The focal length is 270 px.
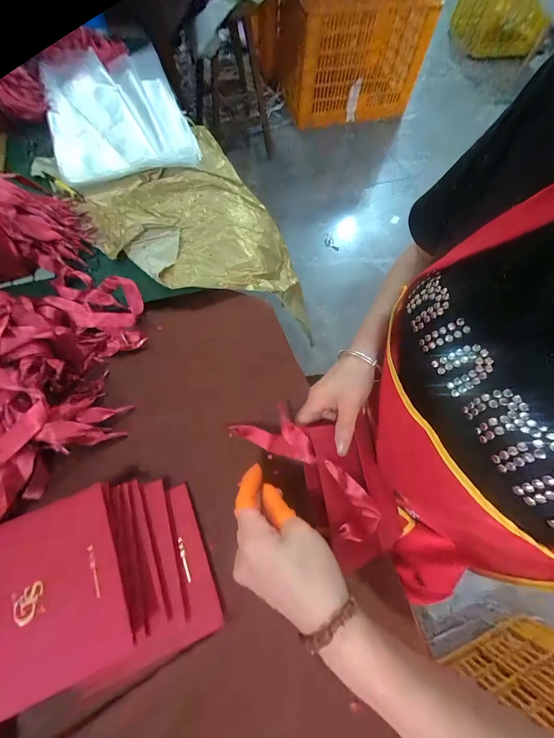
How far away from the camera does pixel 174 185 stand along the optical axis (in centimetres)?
49.8

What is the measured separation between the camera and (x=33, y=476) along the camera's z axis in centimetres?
30.4

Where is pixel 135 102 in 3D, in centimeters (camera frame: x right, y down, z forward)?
(-30.3, -57.2, 57.8)

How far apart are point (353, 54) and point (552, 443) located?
2104 millimetres

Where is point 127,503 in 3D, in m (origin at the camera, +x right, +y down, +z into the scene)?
(-0.159, 0.143, 0.286)

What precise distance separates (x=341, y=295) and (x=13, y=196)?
0.971m

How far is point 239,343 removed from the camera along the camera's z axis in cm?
45.6

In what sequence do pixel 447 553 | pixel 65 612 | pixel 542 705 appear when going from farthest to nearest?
pixel 542 705
pixel 447 553
pixel 65 612

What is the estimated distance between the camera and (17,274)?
401 millimetres

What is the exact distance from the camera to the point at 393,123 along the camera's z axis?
2.062 m

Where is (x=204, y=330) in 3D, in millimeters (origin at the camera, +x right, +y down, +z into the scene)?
(-117, -62, 431)

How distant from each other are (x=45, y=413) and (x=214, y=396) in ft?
0.760

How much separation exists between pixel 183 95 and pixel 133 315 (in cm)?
150.3

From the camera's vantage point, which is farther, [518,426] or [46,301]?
[46,301]

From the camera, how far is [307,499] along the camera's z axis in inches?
10.66

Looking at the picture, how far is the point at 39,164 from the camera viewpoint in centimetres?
49.9

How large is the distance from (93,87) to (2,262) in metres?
0.480

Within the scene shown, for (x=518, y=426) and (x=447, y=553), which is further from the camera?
(x=447, y=553)

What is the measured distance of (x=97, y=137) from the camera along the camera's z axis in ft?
1.705

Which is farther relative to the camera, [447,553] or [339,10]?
[339,10]

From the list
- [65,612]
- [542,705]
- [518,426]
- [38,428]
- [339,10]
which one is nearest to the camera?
[518,426]

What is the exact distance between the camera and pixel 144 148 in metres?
0.515

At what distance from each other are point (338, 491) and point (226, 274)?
0.353 metres
